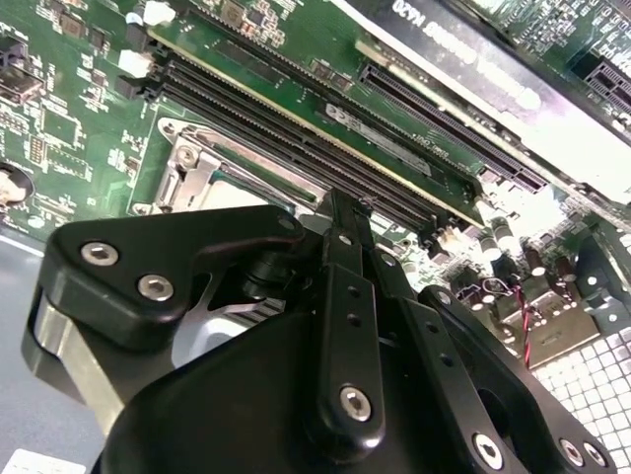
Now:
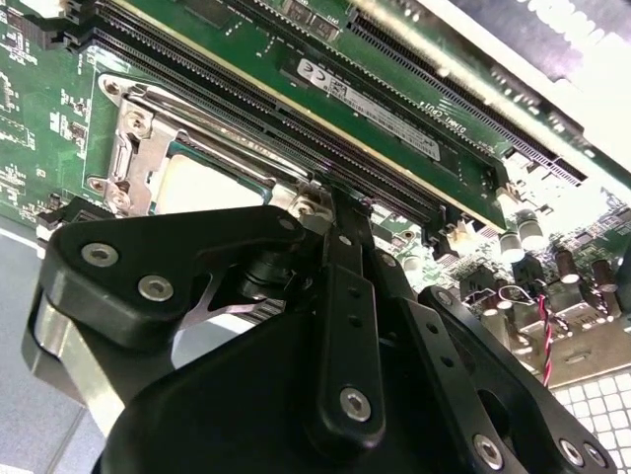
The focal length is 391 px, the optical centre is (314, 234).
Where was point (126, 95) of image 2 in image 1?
[180, 133]
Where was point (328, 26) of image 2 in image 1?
[344, 80]
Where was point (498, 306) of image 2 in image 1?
[483, 300]
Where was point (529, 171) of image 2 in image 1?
[498, 184]
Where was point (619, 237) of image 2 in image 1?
[572, 236]
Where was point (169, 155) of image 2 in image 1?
[210, 182]
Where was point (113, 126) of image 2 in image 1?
[165, 159]
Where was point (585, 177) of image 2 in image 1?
[539, 186]
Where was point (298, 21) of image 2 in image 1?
[321, 77]
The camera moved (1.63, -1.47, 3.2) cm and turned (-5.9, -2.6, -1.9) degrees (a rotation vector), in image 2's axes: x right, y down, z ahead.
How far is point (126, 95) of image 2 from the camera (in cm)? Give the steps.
Match in image 1: (180, 133)
Lens distortion: small
Corrected for the turn = (180, 133) rotated by (5.9, 2.6, 1.9) degrees = (200, 86)
Disparity in x = 200 - 126 = 74 px
Pixels from centre = 200 - 314 = -114 px
Depth = (focal length * move right - pixels from centre * move ahead) / disparity = (391 * 1.63 - (-114) * 3.2) / 74 = (637.33 - (-364.8)) / 74 = 1002.13 / 74 = 13.5 cm
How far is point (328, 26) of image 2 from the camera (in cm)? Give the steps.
Match in image 1: (344, 80)
Lens distortion: small
Corrected for the turn = (344, 80) rotated by (5.9, 2.6, 1.9) degrees = (370, 32)
Disparity in x = 370 - 328 = 42 px
Pixels from centre = 370 - 314 = 56 px
Depth = (focal length * move right - pixels from centre * move ahead) / disparity = (391 * 1.63 - 56 * 3.2) / 42 = (637.33 - 179.2) / 42 = 458.13 / 42 = 10.9 cm
